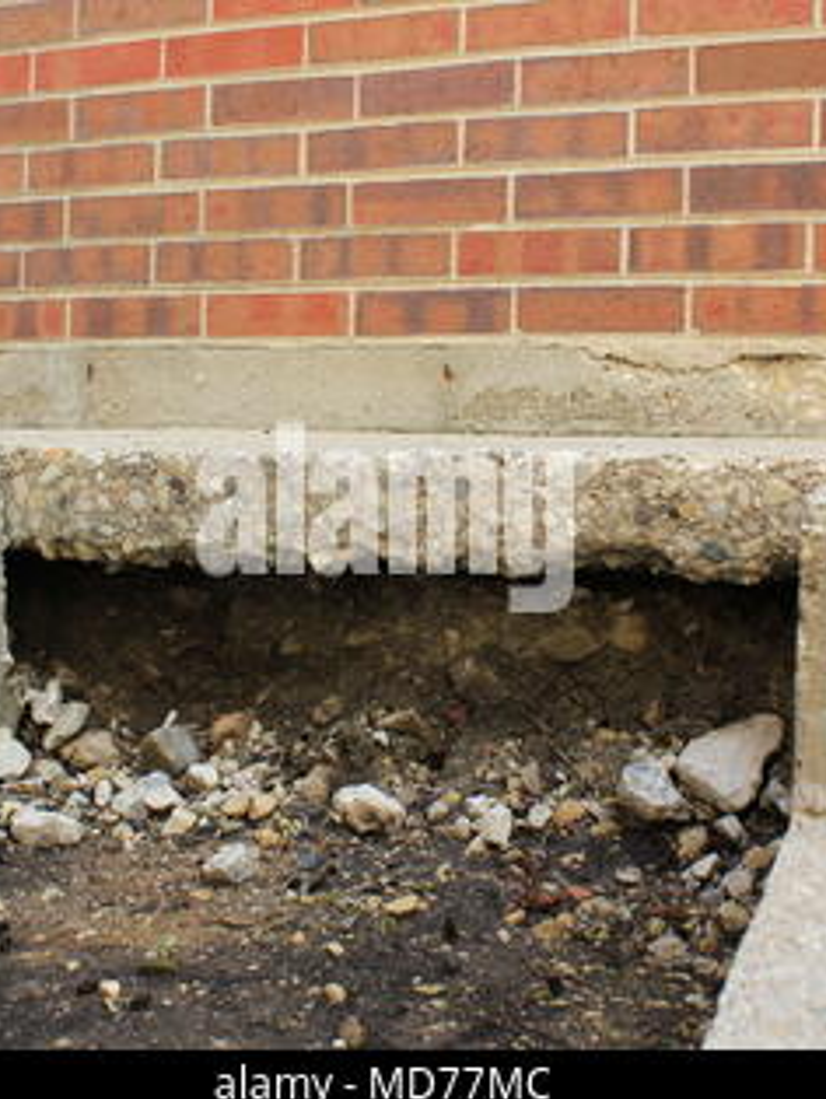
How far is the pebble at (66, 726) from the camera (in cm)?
194.3
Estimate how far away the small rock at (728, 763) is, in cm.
161.8
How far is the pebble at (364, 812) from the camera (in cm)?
167.5
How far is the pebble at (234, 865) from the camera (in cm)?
158.8
